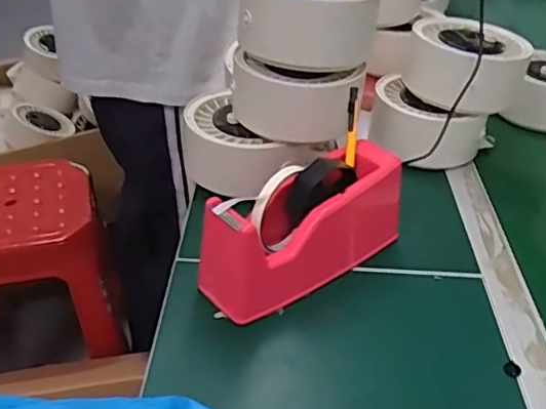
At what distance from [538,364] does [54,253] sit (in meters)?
0.787

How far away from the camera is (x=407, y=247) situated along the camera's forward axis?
64.1 cm

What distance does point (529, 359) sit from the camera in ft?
1.655

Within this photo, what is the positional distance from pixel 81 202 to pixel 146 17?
42.9 centimetres

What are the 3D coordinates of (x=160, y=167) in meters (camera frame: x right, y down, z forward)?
(-0.165, -0.054, 0.915)

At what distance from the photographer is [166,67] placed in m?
0.806

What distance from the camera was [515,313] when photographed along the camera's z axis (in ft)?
1.799

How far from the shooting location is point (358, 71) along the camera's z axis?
2.052 ft

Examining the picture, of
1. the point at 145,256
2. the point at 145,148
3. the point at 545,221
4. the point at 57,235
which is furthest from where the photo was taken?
the point at 145,256

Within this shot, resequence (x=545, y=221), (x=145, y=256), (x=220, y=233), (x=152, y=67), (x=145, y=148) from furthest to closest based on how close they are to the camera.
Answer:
(x=145, y=256), (x=145, y=148), (x=152, y=67), (x=545, y=221), (x=220, y=233)

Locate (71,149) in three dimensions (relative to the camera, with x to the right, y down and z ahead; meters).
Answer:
(-0.416, -0.114, 1.293)

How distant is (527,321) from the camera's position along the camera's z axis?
545 mm

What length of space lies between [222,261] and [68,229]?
0.613 meters

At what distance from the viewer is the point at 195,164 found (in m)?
0.678

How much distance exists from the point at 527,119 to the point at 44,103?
1.021 m

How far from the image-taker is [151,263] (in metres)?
1.220

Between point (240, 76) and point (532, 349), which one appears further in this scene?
point (240, 76)

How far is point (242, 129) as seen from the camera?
648mm

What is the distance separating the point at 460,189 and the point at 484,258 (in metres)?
0.129

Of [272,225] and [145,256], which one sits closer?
[272,225]

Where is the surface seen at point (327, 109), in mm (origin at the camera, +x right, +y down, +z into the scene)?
(57, -98, 638)

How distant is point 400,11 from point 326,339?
1.764 ft

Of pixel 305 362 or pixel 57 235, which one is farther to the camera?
pixel 57 235
